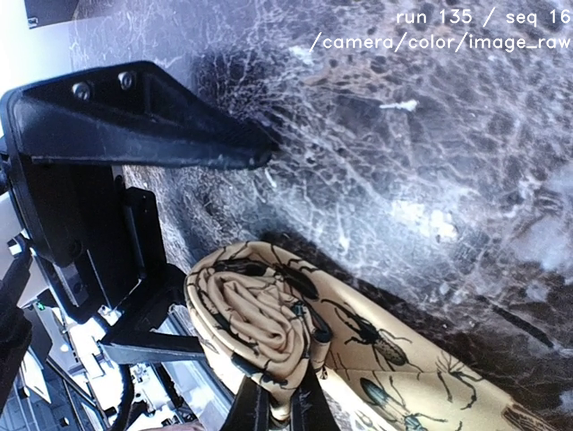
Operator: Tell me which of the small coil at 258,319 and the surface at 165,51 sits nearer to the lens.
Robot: the small coil at 258,319
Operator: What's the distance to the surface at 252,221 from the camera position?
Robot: 11.5 cm
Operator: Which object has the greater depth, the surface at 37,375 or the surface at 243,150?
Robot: the surface at 37,375
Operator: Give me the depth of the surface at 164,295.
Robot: 15.5 cm
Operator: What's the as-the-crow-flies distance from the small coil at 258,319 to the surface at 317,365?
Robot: 2.2 cm
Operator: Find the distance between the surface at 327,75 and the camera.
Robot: 6.6 cm
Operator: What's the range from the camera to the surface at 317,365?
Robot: 8.1 cm
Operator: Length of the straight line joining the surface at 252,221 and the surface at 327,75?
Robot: 6.3 cm
